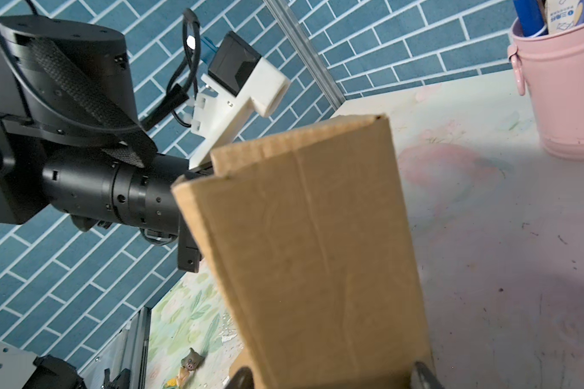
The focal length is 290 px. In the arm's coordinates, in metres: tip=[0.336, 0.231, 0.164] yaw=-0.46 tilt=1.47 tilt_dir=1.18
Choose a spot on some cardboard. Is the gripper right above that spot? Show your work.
Cardboard: at (298, 221)
Going straight down, the gripper lands at: (323, 379)
Error right in the picture ≈ 0.024 m, after correcting for the viewing angle (in raw pixels, the point is left of the landing spot)
Error up in the picture ≈ 0.008 m
Picture right, in the arm's axes = (cos(yaw), sin(yaw)) = (cos(-0.46), sin(-0.46)) = (0.896, -0.444)
Picture up, in the arm's axes = (-sin(yaw), cos(yaw)) = (0.444, 0.896)
Move = error right × picture right + error up × picture up = 0.024 × (0.896, -0.444) + 0.008 × (0.444, 0.896) = (0.025, -0.003) m
Goal = tip + move = (0.336, 0.231) + (0.025, -0.003) = (0.361, 0.228) m
Length of the move = √(0.025² + (-0.003)²) = 0.025 m
Lined up (within 0.02 m)? 0.025 ≥ 0.02, so no
